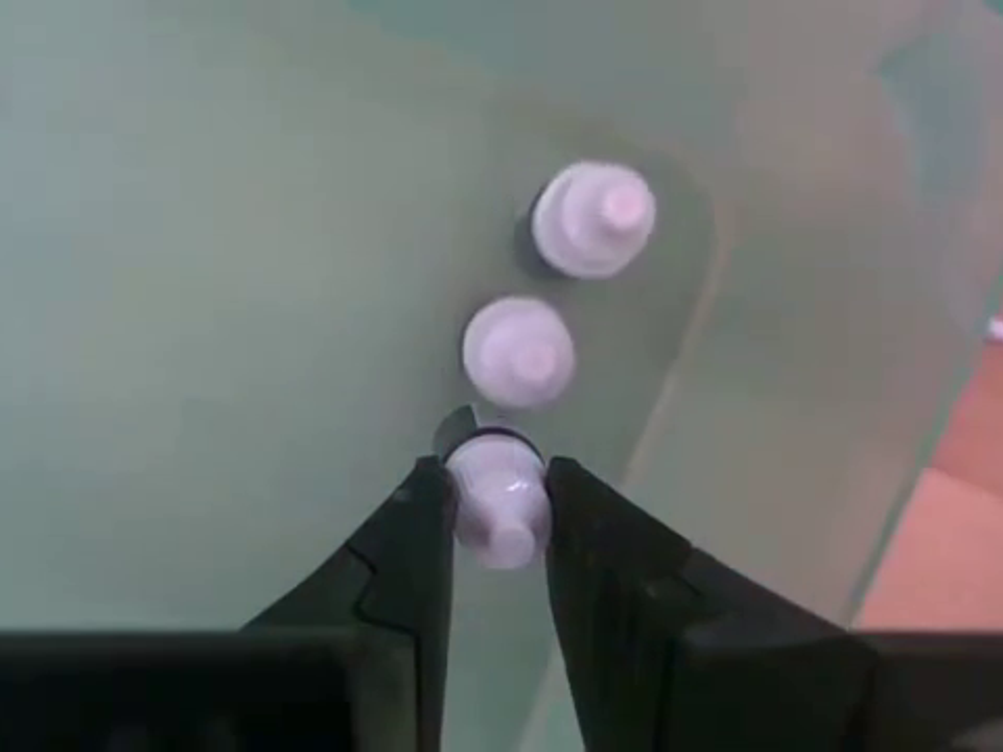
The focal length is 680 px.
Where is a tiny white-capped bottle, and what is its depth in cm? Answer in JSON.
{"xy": [594, 212], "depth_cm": 9.7}
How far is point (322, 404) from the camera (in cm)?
14.2
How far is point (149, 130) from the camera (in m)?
0.135
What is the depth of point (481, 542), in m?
0.091
